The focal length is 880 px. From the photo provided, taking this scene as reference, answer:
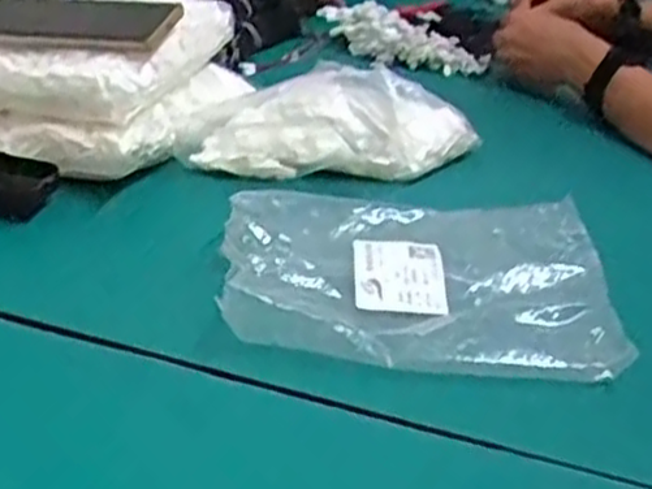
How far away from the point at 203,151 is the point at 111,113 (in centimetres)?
10.7

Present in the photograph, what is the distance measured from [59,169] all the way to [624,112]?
0.624 m

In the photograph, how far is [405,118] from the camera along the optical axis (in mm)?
789

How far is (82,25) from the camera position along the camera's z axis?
0.721 meters

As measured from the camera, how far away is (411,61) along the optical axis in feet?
3.452

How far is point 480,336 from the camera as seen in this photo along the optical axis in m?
0.530

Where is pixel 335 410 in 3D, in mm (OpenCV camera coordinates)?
(5, 92, 485)

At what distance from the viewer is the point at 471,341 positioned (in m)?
0.525

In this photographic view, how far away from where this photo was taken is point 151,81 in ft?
2.261

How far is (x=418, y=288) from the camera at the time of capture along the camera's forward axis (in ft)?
1.907

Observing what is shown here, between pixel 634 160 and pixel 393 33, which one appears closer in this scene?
pixel 634 160

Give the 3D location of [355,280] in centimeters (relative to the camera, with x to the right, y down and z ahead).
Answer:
(2.0, 2.4, 59.2)

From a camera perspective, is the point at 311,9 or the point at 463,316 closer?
the point at 463,316

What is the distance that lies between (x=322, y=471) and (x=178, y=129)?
13.11 inches

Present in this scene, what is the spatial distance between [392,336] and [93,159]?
0.281 meters

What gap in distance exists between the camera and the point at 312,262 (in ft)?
1.944

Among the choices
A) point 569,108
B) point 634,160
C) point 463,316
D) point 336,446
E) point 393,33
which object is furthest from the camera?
point 393,33

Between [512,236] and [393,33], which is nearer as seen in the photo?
[512,236]

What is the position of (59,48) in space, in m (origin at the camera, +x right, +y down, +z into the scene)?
(-0.211, -0.155, 0.702)

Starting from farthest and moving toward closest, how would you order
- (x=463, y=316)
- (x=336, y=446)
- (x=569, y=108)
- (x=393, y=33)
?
(x=393, y=33) → (x=569, y=108) → (x=463, y=316) → (x=336, y=446)

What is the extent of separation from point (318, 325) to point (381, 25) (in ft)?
2.043

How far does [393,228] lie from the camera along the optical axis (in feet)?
2.154

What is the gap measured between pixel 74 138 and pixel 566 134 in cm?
51.8
